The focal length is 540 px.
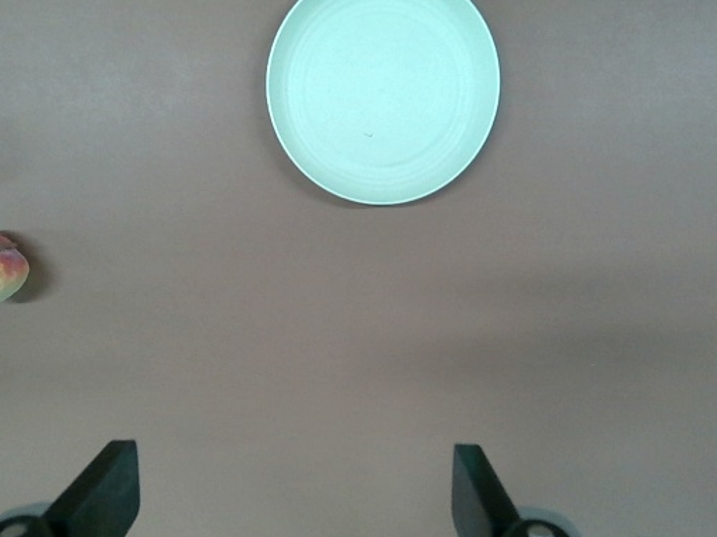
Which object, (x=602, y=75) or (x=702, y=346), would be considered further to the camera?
(x=702, y=346)

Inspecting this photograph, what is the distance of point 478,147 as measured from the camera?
0.541m

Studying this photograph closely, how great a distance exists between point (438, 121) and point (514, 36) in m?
0.111

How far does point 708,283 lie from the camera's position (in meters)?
0.589

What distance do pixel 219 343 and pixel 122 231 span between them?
15.9 centimetres

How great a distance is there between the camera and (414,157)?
0.549 meters

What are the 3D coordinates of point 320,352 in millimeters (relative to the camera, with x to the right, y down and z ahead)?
(-42, 92, 591)

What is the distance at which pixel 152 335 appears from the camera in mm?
582

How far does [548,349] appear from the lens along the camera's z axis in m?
0.598

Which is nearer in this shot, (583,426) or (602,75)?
(602,75)

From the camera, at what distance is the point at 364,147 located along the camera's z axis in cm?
54.6

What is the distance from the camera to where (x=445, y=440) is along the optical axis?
24.29 inches

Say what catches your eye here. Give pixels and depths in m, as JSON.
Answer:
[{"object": "mint plate", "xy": [384, 82], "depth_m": 0.535}]

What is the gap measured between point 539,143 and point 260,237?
304mm

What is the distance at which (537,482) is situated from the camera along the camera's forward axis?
0.631 metres

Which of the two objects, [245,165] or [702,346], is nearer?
[245,165]

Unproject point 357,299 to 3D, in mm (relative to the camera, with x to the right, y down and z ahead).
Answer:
(-1, 34, 581)

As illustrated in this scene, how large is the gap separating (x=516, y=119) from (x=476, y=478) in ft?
1.591
